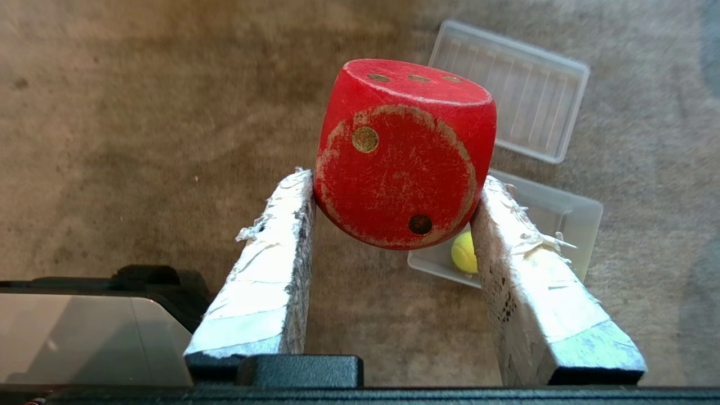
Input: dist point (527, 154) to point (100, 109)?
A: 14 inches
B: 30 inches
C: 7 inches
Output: B: 30 inches
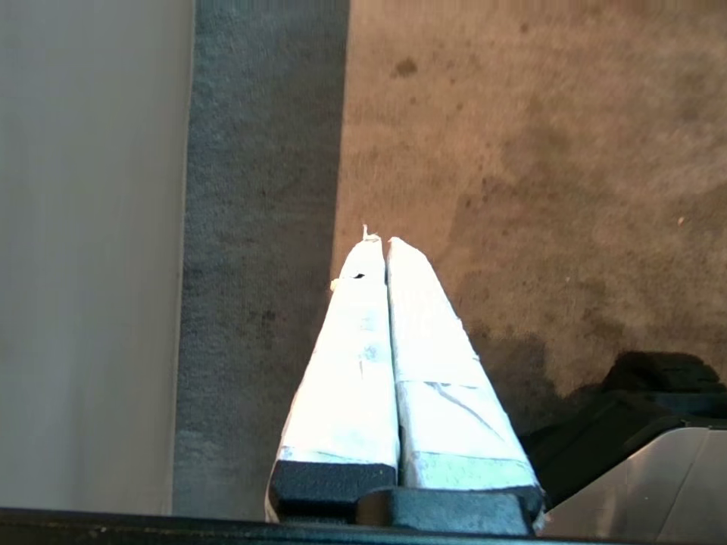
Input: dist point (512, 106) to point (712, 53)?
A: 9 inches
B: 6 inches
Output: A: 9 inches
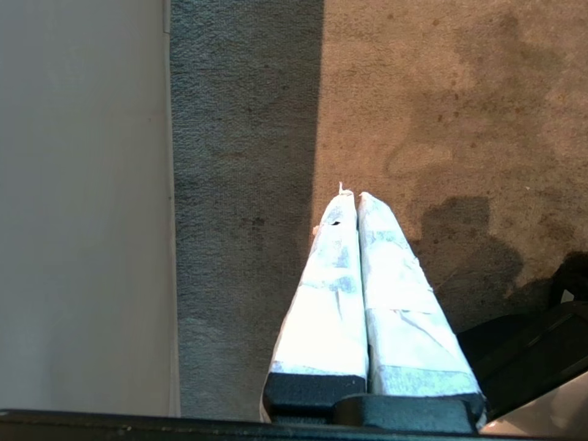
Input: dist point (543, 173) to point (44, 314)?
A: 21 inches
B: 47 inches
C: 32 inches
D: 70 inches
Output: A: 21 inches
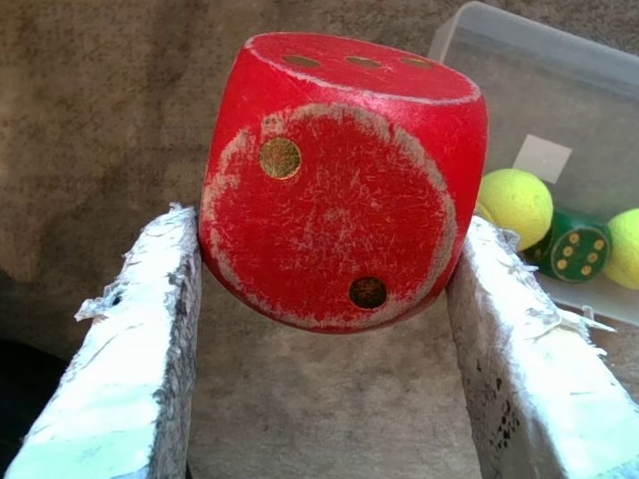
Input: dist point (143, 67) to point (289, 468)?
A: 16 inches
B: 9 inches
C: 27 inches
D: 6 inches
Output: A: 16 inches
